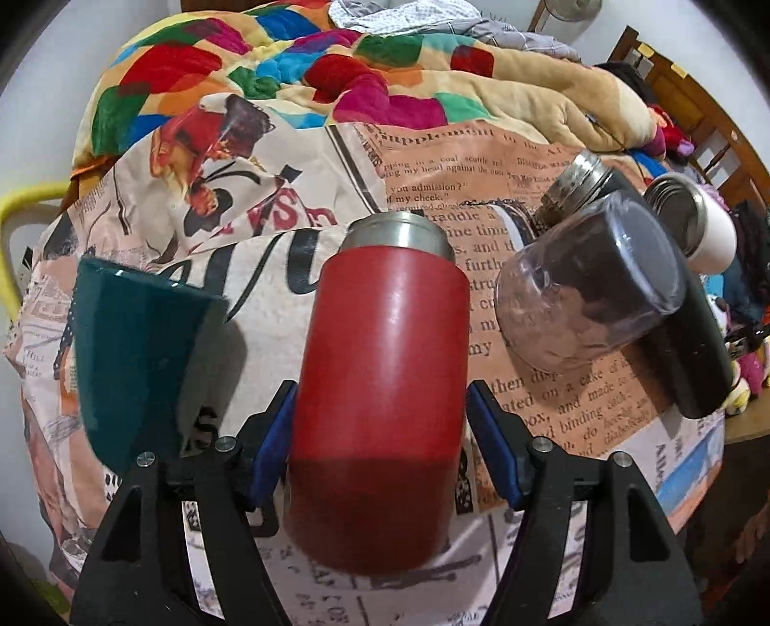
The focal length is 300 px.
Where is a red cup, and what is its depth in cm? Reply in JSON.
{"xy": [385, 380], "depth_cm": 7.9}
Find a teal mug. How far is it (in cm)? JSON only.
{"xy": [134, 356], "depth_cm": 6.9}
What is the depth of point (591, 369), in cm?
14.7
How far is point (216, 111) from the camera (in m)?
0.209
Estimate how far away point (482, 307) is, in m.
0.149
